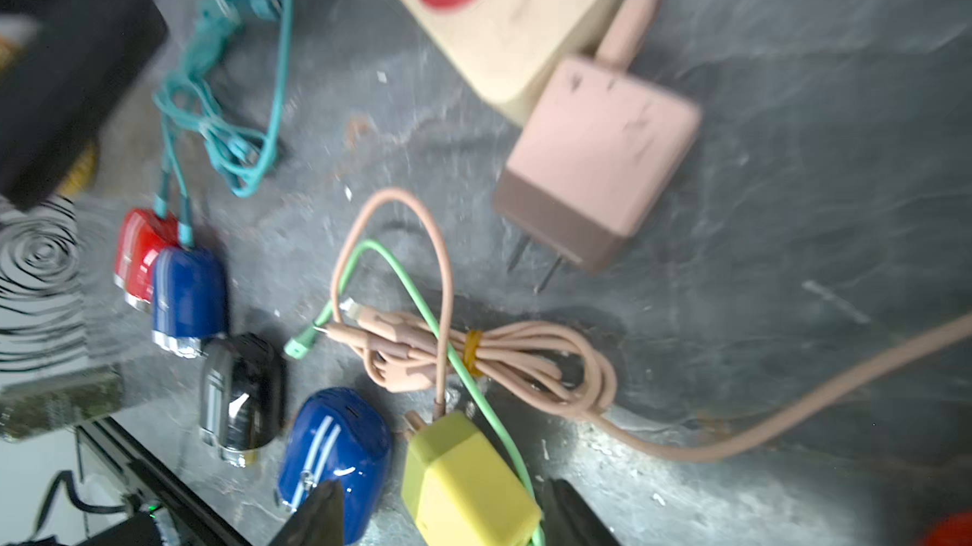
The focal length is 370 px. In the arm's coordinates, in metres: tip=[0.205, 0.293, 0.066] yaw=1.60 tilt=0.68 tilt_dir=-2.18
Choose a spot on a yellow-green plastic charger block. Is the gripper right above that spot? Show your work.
Yellow-green plastic charger block: at (473, 509)
Where the gripper would land: (527, 417)
Gap right in the image ≈ -0.001 m
Gap up in the image ≈ -0.015 m
Image right, in the arm's axes = (cos(yaw), sin(yaw)) = (cos(1.60), sin(1.60)) = (-0.029, 1.000)
Image up, in the arm's axes = (-sin(yaw), cos(yaw)) = (-1.000, -0.029)
Move = gap right × image right + gap up × image up = -0.001 × (-0.029, 1.000) + (-0.015) × (-1.000, -0.029) = (0.015, -0.001) m
New position = tip + move = (0.205, 0.293) + (0.015, -0.001) = (0.220, 0.292) m
Distance to move = √(0.015² + (-0.001)²) = 0.015 m
Lined up (within 0.02 m)? 0.015 < 0.02, so yes
